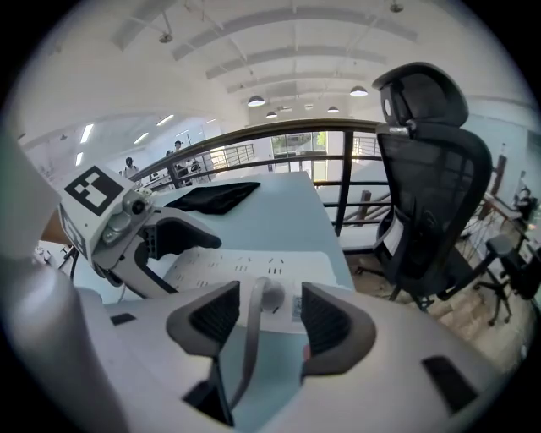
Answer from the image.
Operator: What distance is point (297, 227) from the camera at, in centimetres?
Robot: around 25.1 centimetres
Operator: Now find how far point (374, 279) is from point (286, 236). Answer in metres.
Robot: around 0.959 metres
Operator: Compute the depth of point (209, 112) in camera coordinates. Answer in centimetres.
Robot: around 326.8 centimetres
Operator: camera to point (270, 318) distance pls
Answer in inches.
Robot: around 4.2 inches
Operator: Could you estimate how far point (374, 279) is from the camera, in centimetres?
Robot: around 72.8 centimetres
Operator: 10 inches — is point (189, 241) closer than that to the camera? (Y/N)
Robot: Y
